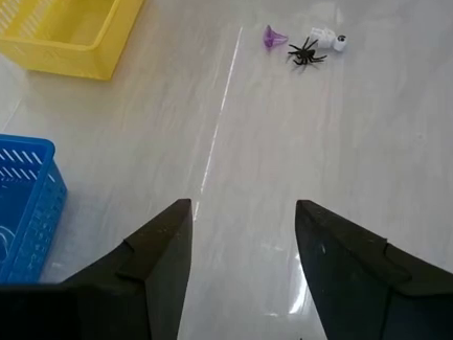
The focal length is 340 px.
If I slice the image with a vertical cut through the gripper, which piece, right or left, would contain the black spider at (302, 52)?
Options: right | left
right
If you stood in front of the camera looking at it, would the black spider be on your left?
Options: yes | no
yes
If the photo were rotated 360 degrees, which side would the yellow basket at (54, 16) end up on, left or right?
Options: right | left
left
